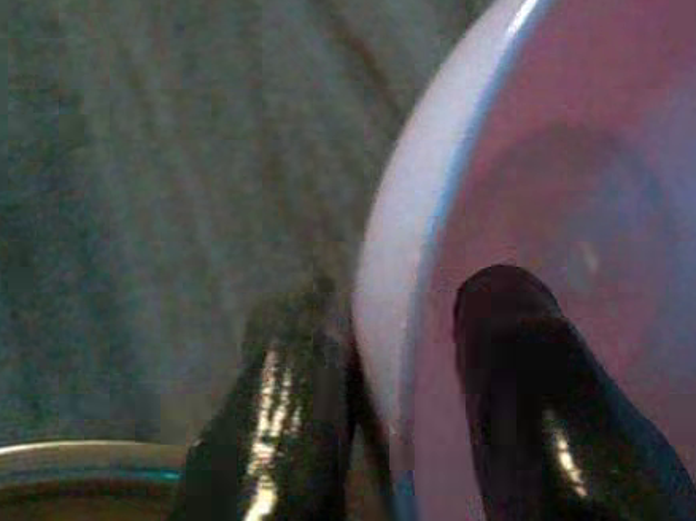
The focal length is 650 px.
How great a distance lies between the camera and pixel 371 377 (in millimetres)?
80

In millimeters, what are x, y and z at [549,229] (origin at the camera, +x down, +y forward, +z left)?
(-6, 132, -42)

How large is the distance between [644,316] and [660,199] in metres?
0.026

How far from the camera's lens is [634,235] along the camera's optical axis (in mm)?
138

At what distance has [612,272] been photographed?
0.455 ft

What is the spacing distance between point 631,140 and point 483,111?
0.230 feet

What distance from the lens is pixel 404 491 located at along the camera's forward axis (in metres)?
0.074

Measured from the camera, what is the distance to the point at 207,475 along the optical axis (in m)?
0.063

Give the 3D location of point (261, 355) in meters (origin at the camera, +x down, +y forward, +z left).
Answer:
(0.011, 0.074, 0.010)

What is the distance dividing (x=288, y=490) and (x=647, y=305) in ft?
0.360

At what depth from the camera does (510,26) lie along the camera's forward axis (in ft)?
0.254

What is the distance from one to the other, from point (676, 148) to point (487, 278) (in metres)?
0.069

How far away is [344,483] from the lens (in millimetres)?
67

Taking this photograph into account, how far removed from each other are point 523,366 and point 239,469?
32mm

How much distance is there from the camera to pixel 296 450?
63 mm

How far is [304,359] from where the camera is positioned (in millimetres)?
73

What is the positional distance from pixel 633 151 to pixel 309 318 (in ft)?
0.289

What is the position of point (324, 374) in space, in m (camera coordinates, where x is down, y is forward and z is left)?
(0.013, 0.072, 0.003)

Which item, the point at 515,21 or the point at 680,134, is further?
the point at 680,134

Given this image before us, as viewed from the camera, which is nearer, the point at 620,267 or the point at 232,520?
the point at 232,520
